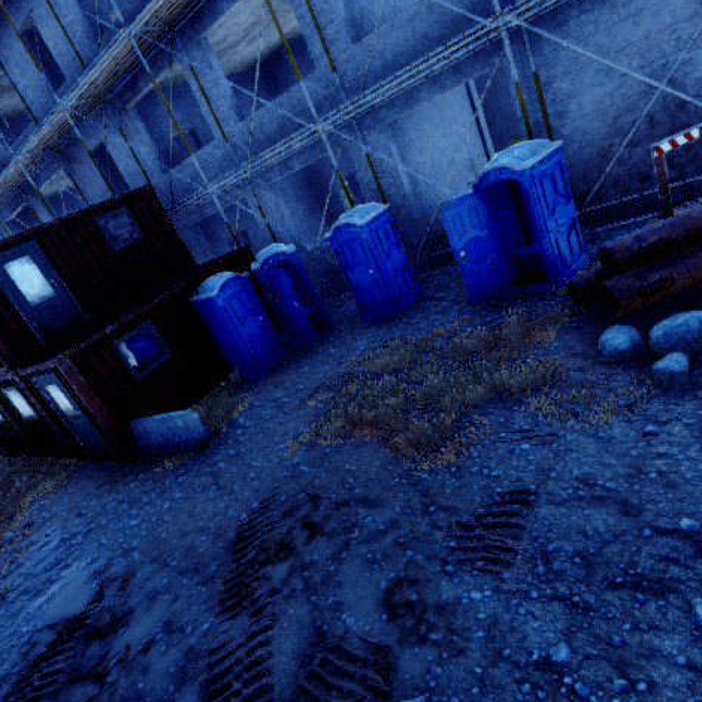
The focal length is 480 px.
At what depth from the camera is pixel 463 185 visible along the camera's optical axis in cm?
1663

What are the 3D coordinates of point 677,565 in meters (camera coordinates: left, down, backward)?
(-2.44, 1.62, -3.69)

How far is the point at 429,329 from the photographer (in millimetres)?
9500

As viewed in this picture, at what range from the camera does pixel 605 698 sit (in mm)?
3052

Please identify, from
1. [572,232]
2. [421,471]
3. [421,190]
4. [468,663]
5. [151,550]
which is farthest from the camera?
[421,190]

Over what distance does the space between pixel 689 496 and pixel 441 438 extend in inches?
101

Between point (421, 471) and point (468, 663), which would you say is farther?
point (421, 471)

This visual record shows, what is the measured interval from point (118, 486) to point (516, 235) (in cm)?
912

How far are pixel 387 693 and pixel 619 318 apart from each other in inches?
227

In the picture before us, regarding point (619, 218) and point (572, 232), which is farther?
point (619, 218)

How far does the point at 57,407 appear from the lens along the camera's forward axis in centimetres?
1018

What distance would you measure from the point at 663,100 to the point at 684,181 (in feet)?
4.97

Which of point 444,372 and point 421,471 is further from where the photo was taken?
point 444,372

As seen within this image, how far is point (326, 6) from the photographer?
36.5 ft

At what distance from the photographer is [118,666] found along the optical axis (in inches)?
195

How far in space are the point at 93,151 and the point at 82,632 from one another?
56.2 feet

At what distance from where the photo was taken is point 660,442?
4.72 metres

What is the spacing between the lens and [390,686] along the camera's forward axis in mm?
3648

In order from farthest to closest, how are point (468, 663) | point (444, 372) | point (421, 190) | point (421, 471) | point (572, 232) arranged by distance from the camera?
point (421, 190)
point (572, 232)
point (444, 372)
point (421, 471)
point (468, 663)

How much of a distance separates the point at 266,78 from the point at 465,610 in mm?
22707

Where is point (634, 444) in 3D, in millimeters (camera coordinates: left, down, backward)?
(-2750, 926, -4836)

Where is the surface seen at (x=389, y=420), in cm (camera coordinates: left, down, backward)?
(-50, 96, -651)

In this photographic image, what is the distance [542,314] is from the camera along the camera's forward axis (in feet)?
26.6
